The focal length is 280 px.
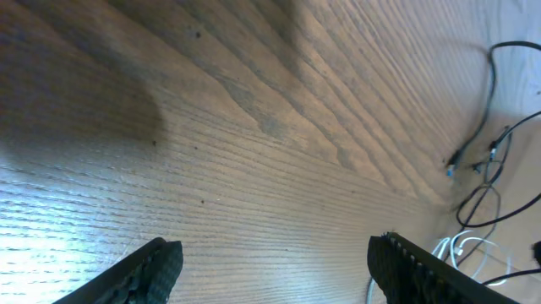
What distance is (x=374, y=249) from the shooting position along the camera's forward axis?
4.01 inches

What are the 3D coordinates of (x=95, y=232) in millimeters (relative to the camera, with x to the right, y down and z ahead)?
(-77, 35, 117)

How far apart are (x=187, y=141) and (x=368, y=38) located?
14.1 cm

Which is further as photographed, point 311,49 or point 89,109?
point 311,49

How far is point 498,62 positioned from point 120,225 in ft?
1.591

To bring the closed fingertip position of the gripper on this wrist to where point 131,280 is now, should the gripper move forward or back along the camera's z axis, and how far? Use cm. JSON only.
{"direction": "back", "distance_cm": 2.3}

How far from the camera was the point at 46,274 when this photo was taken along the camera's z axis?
11.1 cm

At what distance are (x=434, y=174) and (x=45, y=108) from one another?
40.3 cm

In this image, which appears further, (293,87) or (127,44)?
(293,87)

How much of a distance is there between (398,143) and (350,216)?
0.086m

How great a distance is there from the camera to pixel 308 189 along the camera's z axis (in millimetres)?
201

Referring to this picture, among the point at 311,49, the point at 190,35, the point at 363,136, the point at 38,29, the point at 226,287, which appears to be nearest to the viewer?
the point at 38,29

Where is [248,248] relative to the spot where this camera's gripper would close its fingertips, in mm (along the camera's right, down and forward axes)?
(-15, 30, 87)

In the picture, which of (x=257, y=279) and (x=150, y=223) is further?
(x=257, y=279)

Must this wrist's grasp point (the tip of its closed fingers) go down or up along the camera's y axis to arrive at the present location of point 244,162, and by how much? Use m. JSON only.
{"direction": "up", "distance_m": 0.028}

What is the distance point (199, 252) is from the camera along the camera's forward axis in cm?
15.8

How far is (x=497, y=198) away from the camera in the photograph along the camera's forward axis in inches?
28.96

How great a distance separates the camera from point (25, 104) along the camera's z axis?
9.0cm

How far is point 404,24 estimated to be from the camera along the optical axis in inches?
8.17

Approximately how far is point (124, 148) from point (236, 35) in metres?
0.070

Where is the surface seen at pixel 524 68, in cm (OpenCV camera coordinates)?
(44.2, -14.7, 47.8)

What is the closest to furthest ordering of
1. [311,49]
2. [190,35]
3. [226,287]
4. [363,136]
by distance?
[190,35]
[311,49]
[226,287]
[363,136]

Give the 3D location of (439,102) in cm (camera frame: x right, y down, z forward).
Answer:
(18.2, -5.4, 29.8)

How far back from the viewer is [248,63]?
0.137m

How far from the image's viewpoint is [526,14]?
38.3 cm

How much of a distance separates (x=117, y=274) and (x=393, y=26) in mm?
221

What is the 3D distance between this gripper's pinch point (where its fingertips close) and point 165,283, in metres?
0.039
